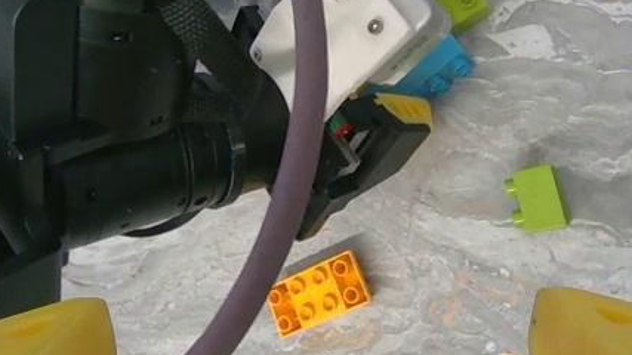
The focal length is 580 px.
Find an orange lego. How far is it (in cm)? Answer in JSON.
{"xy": [327, 292], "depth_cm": 34.0}
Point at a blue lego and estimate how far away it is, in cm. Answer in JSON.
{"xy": [449, 64], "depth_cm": 32.3}
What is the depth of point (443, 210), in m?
0.336
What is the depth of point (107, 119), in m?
0.182
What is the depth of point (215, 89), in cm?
23.7
